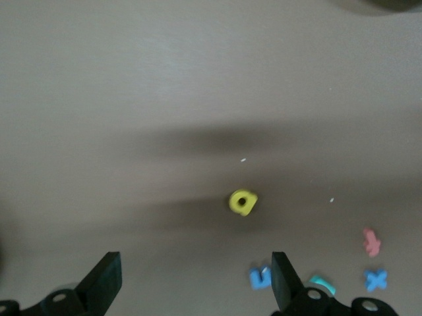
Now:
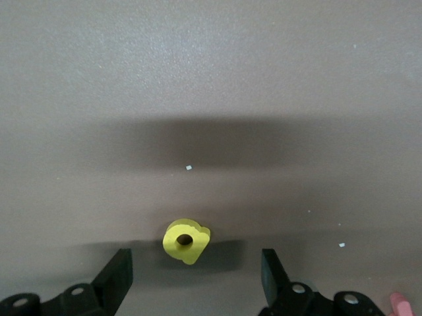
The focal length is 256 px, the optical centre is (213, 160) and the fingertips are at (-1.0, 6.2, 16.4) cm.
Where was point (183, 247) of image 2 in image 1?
[240, 205]
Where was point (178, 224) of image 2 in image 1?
[238, 192]
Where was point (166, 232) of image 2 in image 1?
[233, 194]
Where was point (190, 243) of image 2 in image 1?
[245, 203]
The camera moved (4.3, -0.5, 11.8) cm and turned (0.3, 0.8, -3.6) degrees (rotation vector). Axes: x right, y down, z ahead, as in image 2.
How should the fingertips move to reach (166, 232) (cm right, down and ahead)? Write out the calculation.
Match in image 1: (233, 194)
Lens distortion: small
With the camera's turn undone = (233, 194) rotated by (-0.3, -0.8, 3.6) degrees = (227, 196)
Parallax in x = 227 − 166 = 61 px
Pixels from centre = 227 − 213 = 14 px
Depth = (focal length × move right − pixels from centre × move ahead) / parallax = (256 × 4.3 − 14 × 11.8) / 61 = (1100.8 − 165.2) / 61 = 935.6 / 61 = 15.3 cm
Right of the camera = (x − centre x) × depth / focal length = (166 − 213) × 15.3 / 256 = -2.8 cm
Down from the camera = (y − centre y) × depth / focal length = (232 − 160) × 15.3 / 256 = 4.3 cm
From the fingertips = (right, down, depth) − fingertips = (-2.8, 4.3, 15.3) − (-1.0, 6.2, 16.4) = (-1.8, -1.9, -1.1) cm
Between the fingers? no
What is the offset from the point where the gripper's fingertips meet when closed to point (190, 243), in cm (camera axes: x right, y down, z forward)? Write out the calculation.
Match in image 1: (245, 203)
Lens distortion: small
With the camera's turn undone = (245, 203) rotated by (-0.3, -0.8, 3.6) degrees = (239, 206)
Parallax in x = 239 − 190 = 49 px
Pixels from centre = 239 − 213 = 26 px
Depth = (focal length × move right − pixels from centre × move ahead) / parallax = (256 × 4.3 − 26 × 11.8) / 49 = (1100.8 − 306.8) / 49 = 794 / 49 = 16.2 cm
Right of the camera = (x − centre x) × depth / focal length = (190 − 213) × 16.2 / 256 = -1.5 cm
Down from the camera = (y − centre y) × depth / focal length = (243 − 160) × 16.2 / 256 = 5.3 cm
From the fingertips = (right, down, depth) − fingertips = (-1.5, 5.3, 16.2) − (-1.0, 6.2, 16.4) = (-0.5, -0.9, -0.2) cm
Between the fingers? yes
